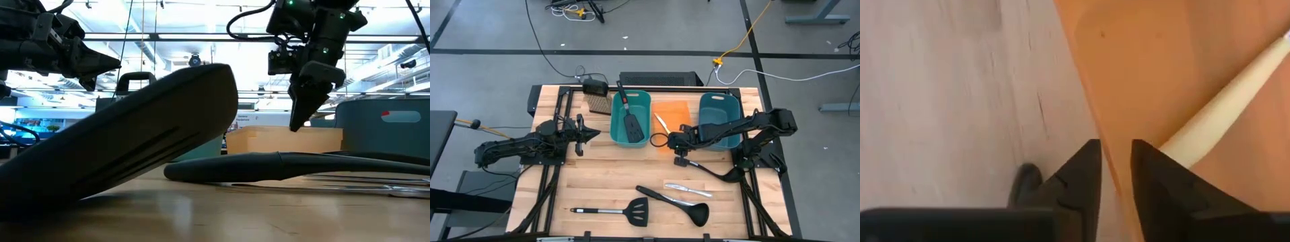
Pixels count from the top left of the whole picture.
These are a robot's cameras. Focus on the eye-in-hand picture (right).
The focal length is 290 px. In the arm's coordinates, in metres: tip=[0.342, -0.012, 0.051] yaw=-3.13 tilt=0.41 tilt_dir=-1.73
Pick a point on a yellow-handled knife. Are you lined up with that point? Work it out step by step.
Yellow-handled knife: at (1230, 104)
Going straight down, the gripper lands at: (1103, 137)
Offset right in the image ~ 0.073 m
Offset up in the image ~ 0.020 m
Image right, in the arm's axes = (cos(yaw), sin(yaw)) = (cos(-3.13), sin(-3.13)) = (-1.000, -0.012)
Image up, in the arm's axes = (-sin(yaw), cos(yaw)) = (0.012, -1.000)
Move = offset right * image right + offset up * image up = 0.073 * (-1.000, -0.012) + 0.020 * (0.012, -1.000) = (-0.073, -0.021) m
Target = tip + move = (0.342, -0.012) + (-0.073, -0.021) = (0.269, -0.033) m
Length of the move = sqrt((-0.073)**2 + (-0.021)**2) = 0.076 m
Lined up (within 0.02 m)? 0.076 >= 0.02, so no
